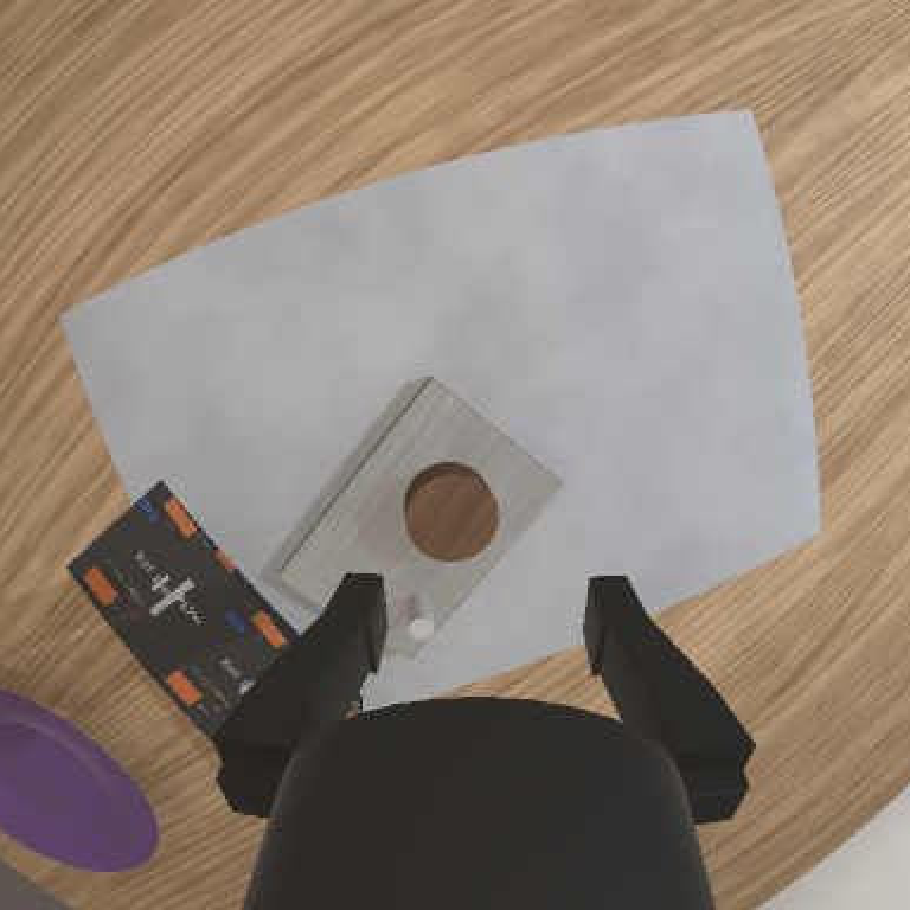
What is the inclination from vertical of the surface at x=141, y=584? 82 degrees
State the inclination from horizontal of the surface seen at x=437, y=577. 0 degrees
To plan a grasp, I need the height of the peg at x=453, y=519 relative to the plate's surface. 1.7 cm
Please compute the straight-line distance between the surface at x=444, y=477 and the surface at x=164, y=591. 13.8 cm
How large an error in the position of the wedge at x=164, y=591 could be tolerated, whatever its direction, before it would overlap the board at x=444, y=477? 1.6 cm
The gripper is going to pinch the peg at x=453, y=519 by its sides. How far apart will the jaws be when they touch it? 3.6 cm
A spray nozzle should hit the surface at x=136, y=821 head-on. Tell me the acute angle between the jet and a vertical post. 17 degrees
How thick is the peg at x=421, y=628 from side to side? 1.0 cm
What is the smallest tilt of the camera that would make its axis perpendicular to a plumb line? 73 degrees
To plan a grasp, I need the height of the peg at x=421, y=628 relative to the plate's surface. 2.1 cm
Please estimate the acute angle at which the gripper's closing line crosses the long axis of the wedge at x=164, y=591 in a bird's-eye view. 56 degrees
